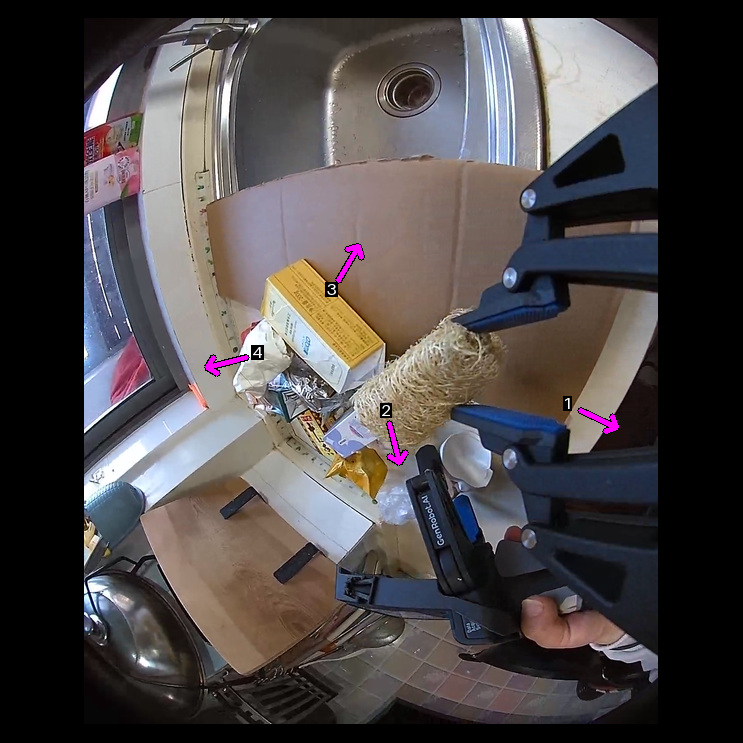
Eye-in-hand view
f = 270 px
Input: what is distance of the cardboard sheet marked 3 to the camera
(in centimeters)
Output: I'd say 18.8 cm.
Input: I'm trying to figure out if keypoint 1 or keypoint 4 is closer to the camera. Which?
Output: Keypoint 1 is the nearer one.
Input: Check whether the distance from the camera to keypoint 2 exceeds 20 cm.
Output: Yes.
